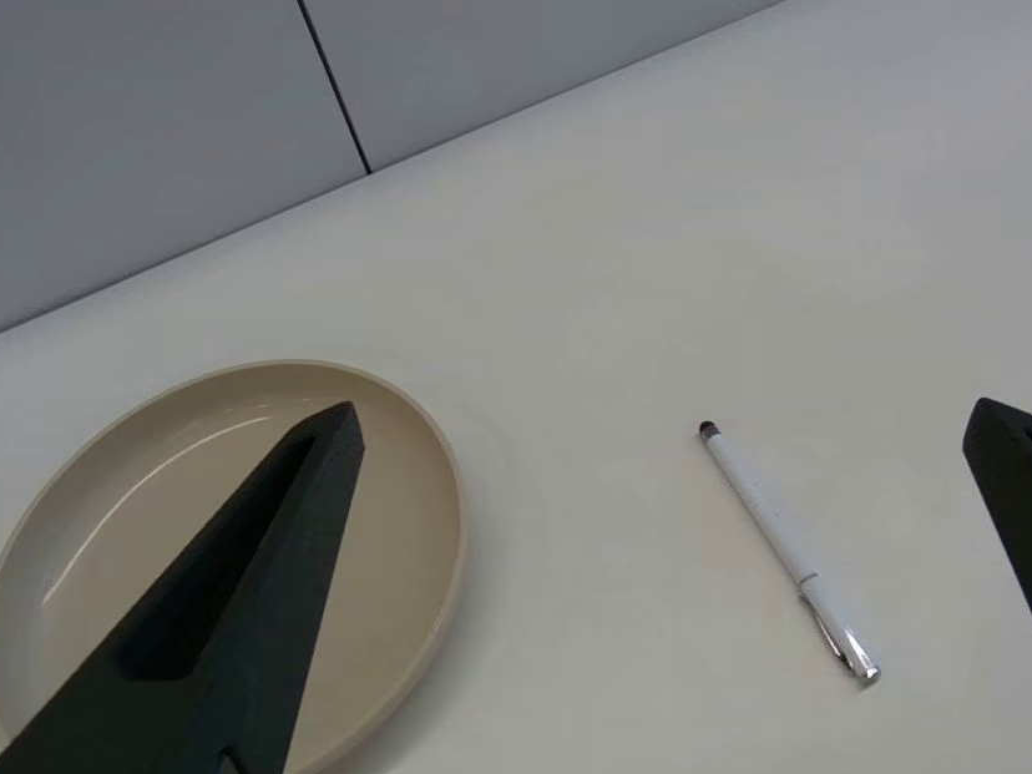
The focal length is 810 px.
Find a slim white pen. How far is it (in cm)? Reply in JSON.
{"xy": [843, 640], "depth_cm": 33.1}
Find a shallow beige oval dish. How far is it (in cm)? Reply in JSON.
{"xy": [129, 500], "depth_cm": 39.1}
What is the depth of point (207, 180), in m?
0.48
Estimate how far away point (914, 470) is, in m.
0.37
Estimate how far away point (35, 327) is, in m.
0.48
